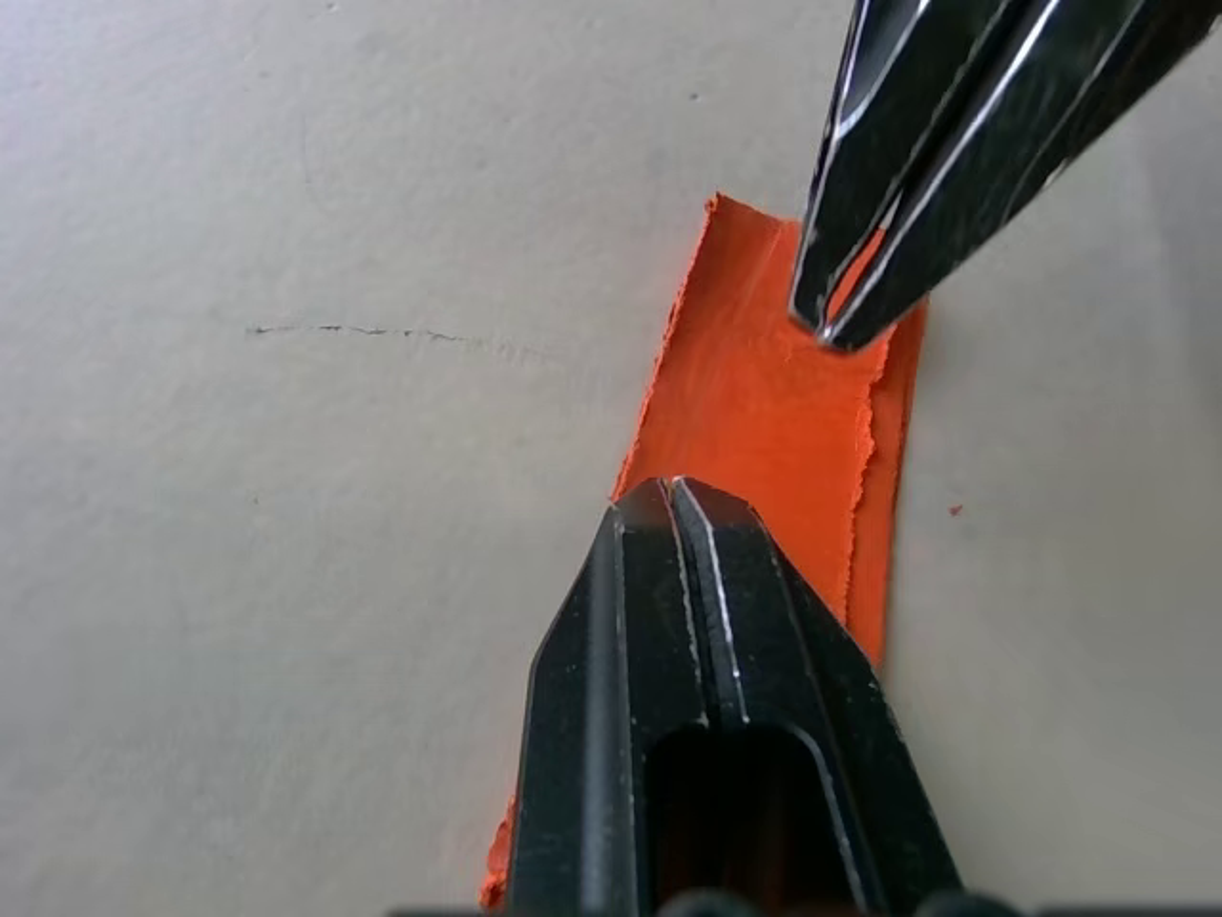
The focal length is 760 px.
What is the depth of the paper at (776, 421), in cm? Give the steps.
True size ~ 3.9 cm
Edges: (652, 382), (899, 460)
Apparent size = sqrt((899 - 652)**2 + (460 - 382)**2) = 259 px
Depth = focal length * true size / apparent size = 760 * 3.9 / 259 = 11.4 cm
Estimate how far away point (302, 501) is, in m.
0.104
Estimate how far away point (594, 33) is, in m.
0.155
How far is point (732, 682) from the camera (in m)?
0.060
